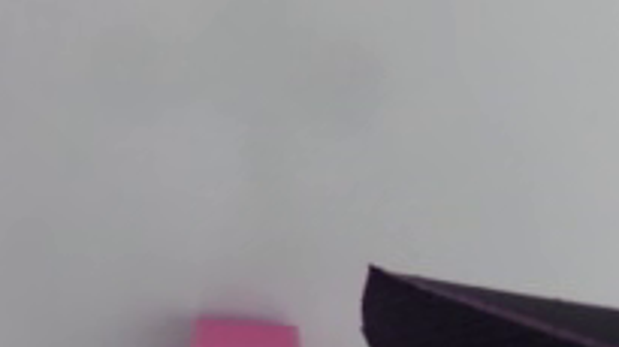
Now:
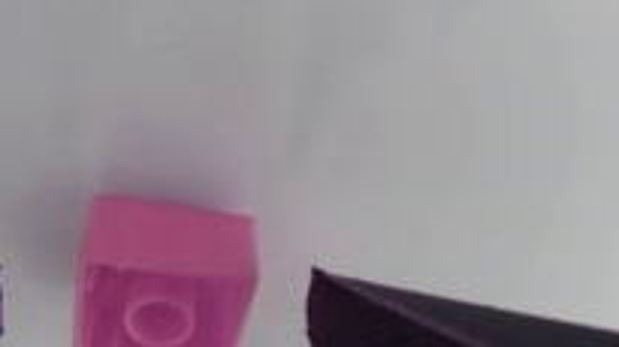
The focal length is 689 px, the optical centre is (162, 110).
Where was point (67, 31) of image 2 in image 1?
[181, 217]
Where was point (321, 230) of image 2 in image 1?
[345, 333]
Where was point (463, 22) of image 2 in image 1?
[419, 192]
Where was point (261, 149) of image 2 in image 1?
[302, 282]
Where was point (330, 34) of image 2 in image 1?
[338, 208]
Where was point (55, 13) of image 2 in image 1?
[173, 206]
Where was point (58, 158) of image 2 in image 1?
[175, 296]
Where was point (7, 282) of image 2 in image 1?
out of view
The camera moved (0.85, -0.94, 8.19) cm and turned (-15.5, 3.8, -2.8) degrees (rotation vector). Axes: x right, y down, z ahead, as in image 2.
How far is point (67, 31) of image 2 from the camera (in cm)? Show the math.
In image 1: (181, 217)
Lens distortion: small
With the camera's turn undone = (181, 217) rotated by (15.5, -3.8, 2.8) degrees = (134, 29)
Disparity in x = 134 − 67 = 67 px
Pixels from centre = 134 − 162 = -28 px
Depth = (focal length × move right − pixels from centre × move ahead) ÷ disparity = (689 × 0.85 − (-28) × 8.19) ÷ 67 = (585.65 − (-229.32)) ÷ 67 = 814.97 ÷ 67 = 12.2 cm
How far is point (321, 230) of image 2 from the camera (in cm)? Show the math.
In image 1: (345, 333)
Lens distortion: too large to triangulate
Depth by eye ≈ 13.7 cm
